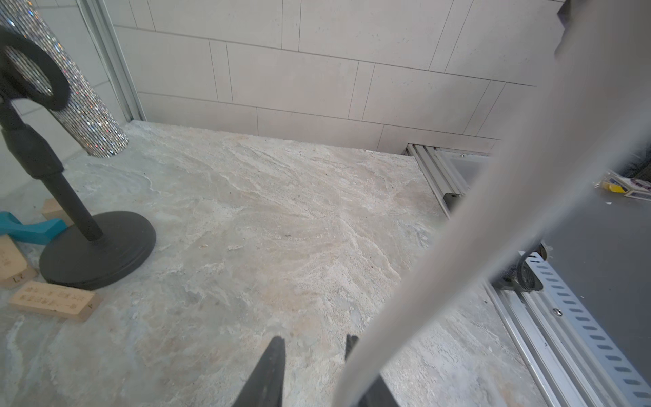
side offset from the fingertips to the glittery microphone @ (84, 117) (inches): left 8.3
side offset from the fingertips to the black stand @ (102, 248) (inches): left 10.2
the glittery microphone @ (84, 117) vertical offset from gripper line, end-effector frame (inches): up 2.7
sensor-to-glittery microphone @ (84, 117) distance (inches): 8.2
forward gap from fingertips along the gripper's pointing direction to the black stand @ (102, 248) (inches): 6.6
